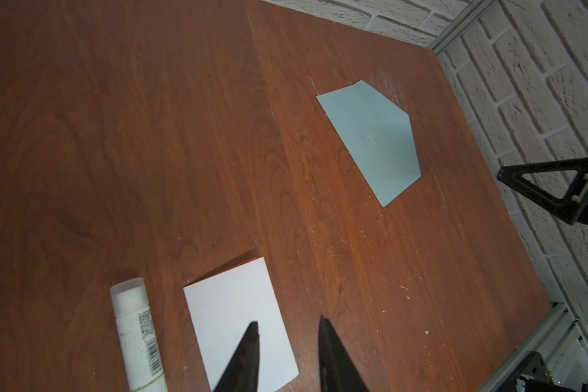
Prompt: Measure how far the small white glue stick at column 129, row 298 is from the gripper's fingertips. Use cm.
Response: 17.3 cm.

Prompt: gripper pushed 20 cm where it points... still short of the light blue-grey envelope at column 371, row 124?
Response: Yes.

Prompt: vertical distance from gripper axis to the light blue-grey envelope at column 371, row 124 (gripper frame)? Use cm.
Response: 2.4 cm up.

Prompt: Check whether the light blue-grey envelope at column 371, row 124 lies right of the TCP.
Response: Yes.

